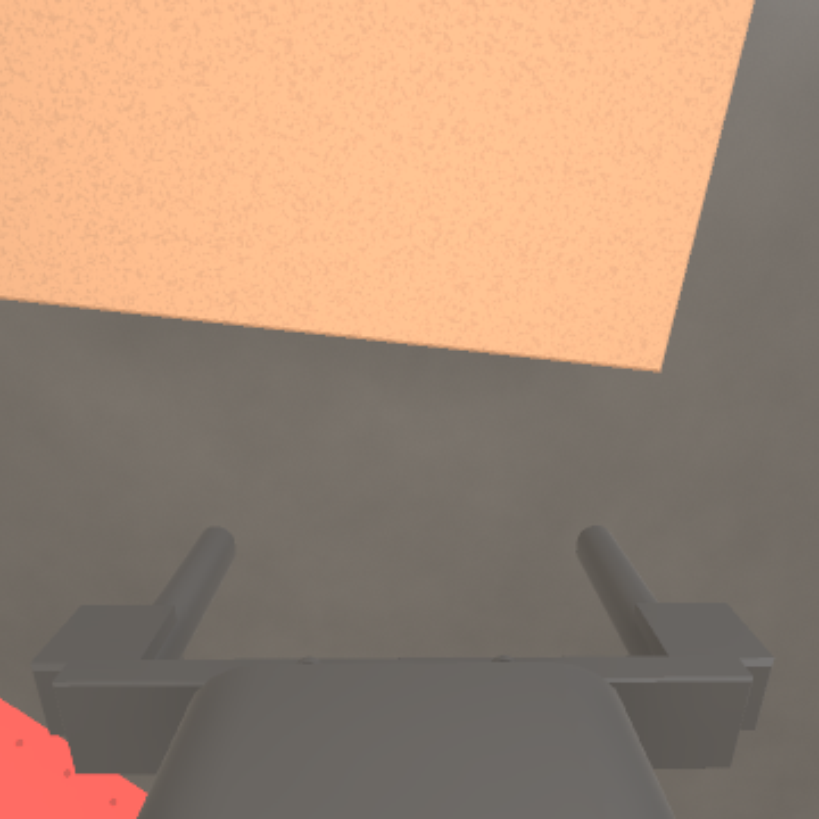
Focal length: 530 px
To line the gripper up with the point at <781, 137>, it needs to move 11.9 centimeters right.
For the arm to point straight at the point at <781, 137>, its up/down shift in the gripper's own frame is 11.4 centimeters up.
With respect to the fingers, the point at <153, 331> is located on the left.
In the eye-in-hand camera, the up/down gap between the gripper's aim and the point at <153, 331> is 5.4 centimeters up.
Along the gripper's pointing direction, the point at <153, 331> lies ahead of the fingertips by 5.1 centimeters.
